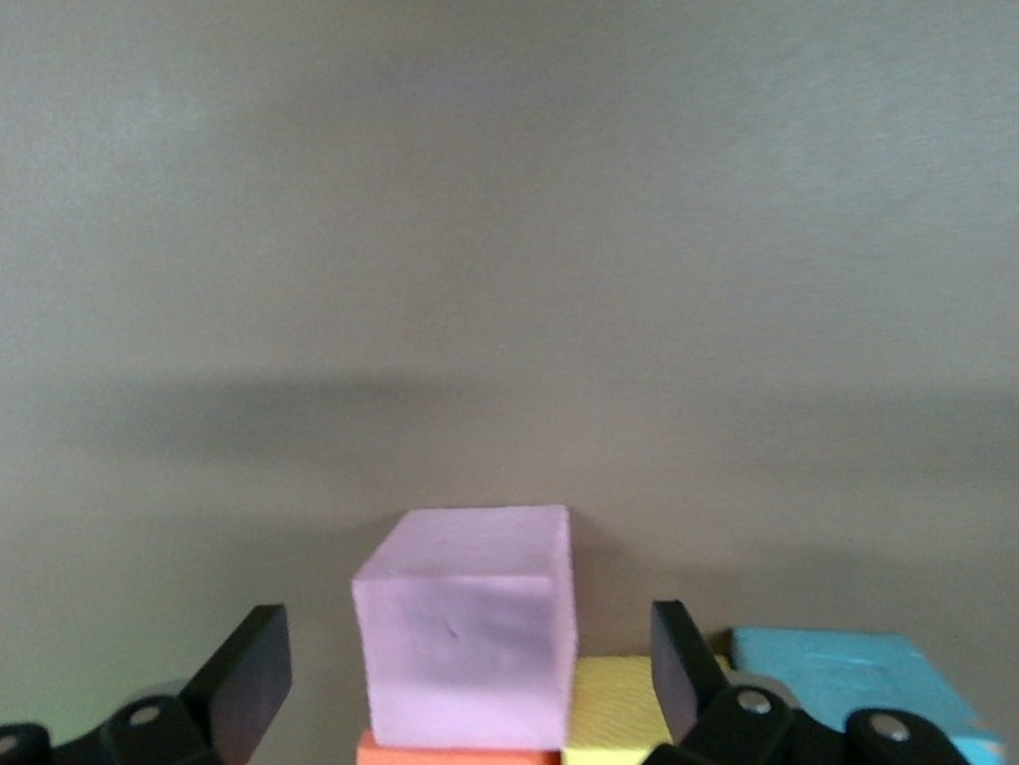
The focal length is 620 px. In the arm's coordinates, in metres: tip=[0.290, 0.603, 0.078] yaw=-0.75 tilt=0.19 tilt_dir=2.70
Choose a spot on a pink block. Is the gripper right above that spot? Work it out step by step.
Pink block: pixel (465, 590)
Spot straight below the gripper: (497, 552)
Offset right in the picture ≈ -0.008 m
Offset up in the picture ≈ -0.007 m
Picture right, in the arm's axes = (cos(yaw), sin(yaw)) = (cos(-0.75), sin(-0.75)) = (0.732, -0.682)
Picture up, in the arm's axes = (-sin(yaw), cos(yaw)) = (0.682, 0.732)
Move = offset right × picture right + offset up × picture up = -0.008 × (0.732, -0.682) + (-0.007) × (0.682, 0.732) = (-0.011, 0.000) m
Target = tip + move = (0.290, 0.603) + (-0.011, 0.000) = (0.279, 0.603) m
Distance to move = √((-0.011)² + 0.000²) = 0.011 m
Lined up (within 0.02 m)? 0.011 < 0.02, so yes
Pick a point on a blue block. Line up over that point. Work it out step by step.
Blue block: pixel (839, 673)
Spot straight below the gripper: (497, 552)
Offset right in the picture ≈ 0.114 m
Offset up in the picture ≈ -0.047 m
Picture right, in the arm's axes = (cos(yaw), sin(yaw)) = (cos(-0.75), sin(-0.75)) = (0.732, -0.682)
Picture up, in the arm's axes = (-sin(yaw), cos(yaw)) = (0.682, 0.732)
Move = offset right × picture right + offset up × picture up = 0.114 × (0.732, -0.682) + (-0.047) × (0.682, 0.732) = (0.051, -0.112) m
Target = tip + move = (0.290, 0.603) + (0.051, -0.112) = (0.341, 0.491) m
Distance to move = √(0.051² + (-0.112)²) = 0.123 m
Lined up before moving (within 0.02 m)? 0.123 ≥ 0.02, so no
